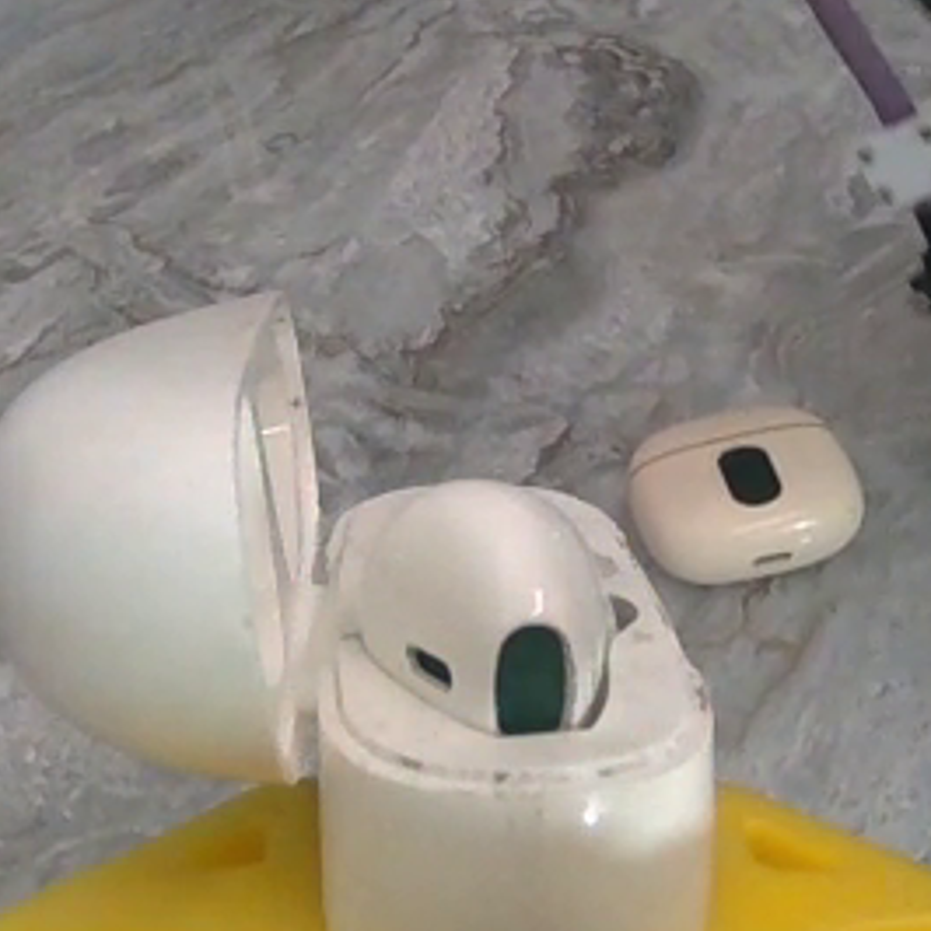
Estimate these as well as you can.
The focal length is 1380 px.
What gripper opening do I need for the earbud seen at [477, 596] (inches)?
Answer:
Just about 0.5 inches.
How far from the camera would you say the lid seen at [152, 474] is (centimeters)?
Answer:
I'd say 6.7 centimeters.
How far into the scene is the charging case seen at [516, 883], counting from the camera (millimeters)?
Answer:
About 61 millimeters.
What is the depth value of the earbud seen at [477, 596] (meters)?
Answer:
Approximately 0.066 meters.
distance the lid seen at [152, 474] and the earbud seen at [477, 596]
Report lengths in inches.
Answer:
Around 0.7 inches.
